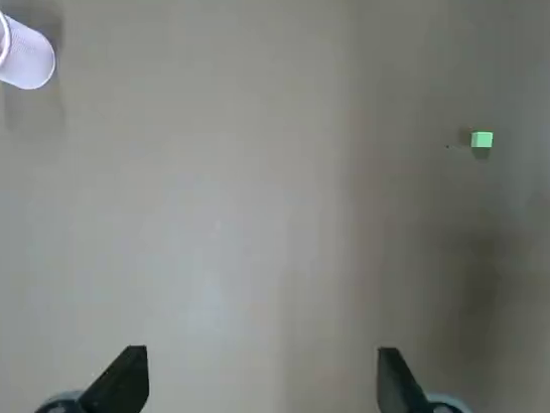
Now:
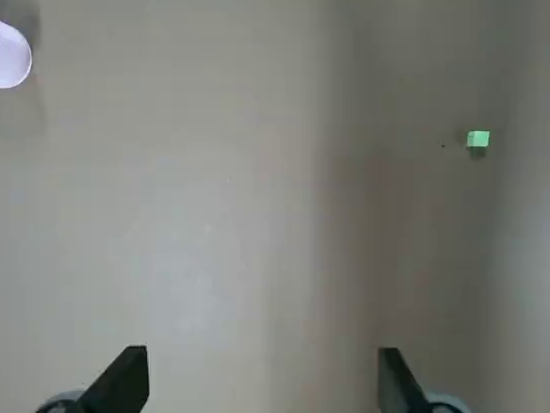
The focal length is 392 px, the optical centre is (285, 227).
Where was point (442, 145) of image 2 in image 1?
[446, 146]
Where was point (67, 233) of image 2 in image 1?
[82, 227]
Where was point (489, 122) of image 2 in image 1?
[492, 123]
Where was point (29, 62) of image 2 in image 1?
[53, 65]
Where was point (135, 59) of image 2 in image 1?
[150, 62]
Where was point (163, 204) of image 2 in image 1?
[174, 201]
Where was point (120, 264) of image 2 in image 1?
[131, 258]
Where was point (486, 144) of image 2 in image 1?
[489, 145]
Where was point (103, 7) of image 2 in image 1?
[121, 14]
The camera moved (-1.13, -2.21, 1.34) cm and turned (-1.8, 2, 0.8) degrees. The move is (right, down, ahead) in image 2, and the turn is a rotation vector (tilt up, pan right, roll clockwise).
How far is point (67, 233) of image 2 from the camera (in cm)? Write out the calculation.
Same point in image 1: (82, 227)
Lens distortion: small
With the camera's turn undone = (82, 227) rotated by (1.8, -2, -0.8) degrees = (64, 218)
Parallax in y = 218 - 233 = -15 px
Pixels from centre = 218 - 227 = -9 px
Depth = (focal length × move down - pixels from centre × move ahead) / parallax = (392 × (-2.21) - (-9) × 1.34) / (-15) = (-866.32 - (-12.06)) / (-15) = -854.26 / (-15) = 57.0 cm
